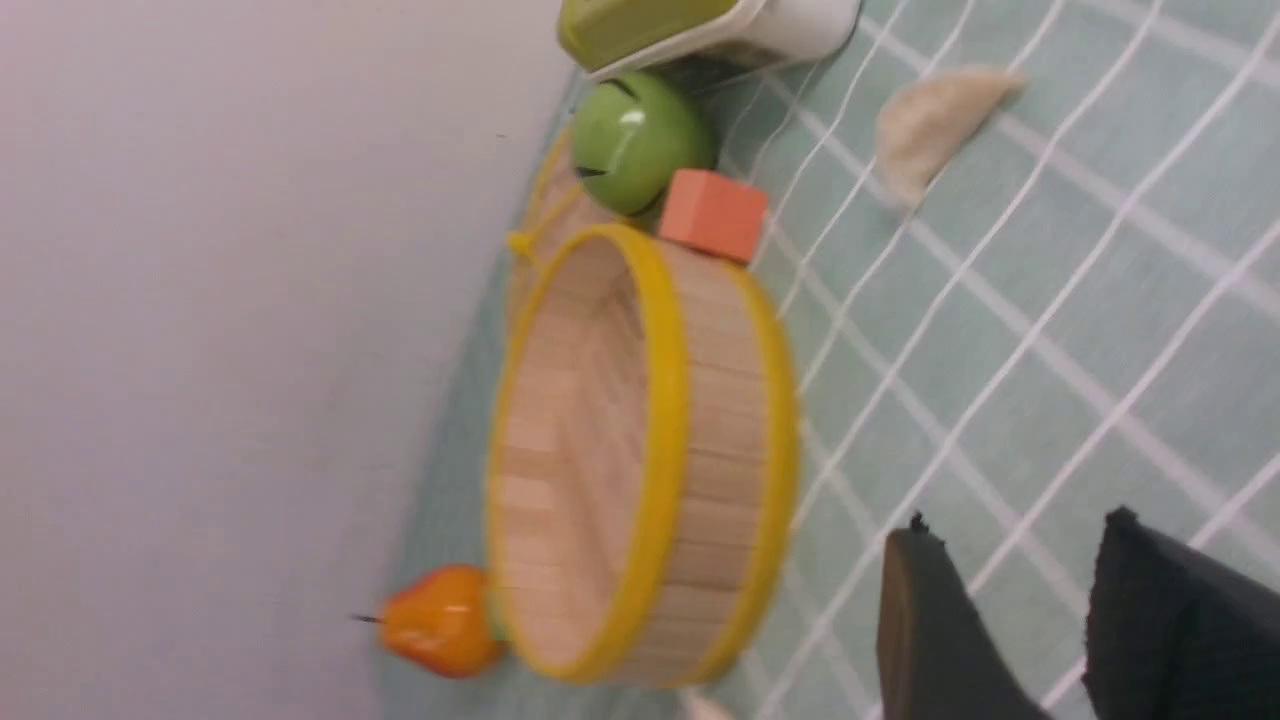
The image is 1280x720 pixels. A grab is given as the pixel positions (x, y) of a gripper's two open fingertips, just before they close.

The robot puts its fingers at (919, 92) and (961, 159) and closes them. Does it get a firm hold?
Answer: Yes

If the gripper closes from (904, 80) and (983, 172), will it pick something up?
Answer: Yes

